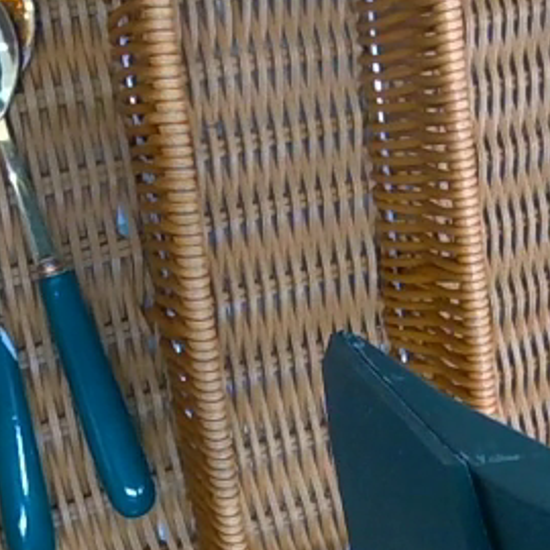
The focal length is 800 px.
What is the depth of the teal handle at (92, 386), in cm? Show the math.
True size: about 7.9 cm
Opposite edges: (53, 276), (139, 513)
Apparent size = sqrt((139 - 53)^2 + (513 - 276)^2) = 252 px
Depth = focal length * true size / apparent size = 800 * 7.9 / 252 = 25.1 cm
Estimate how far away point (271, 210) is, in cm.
26.9
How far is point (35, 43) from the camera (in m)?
0.24
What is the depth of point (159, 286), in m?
0.24
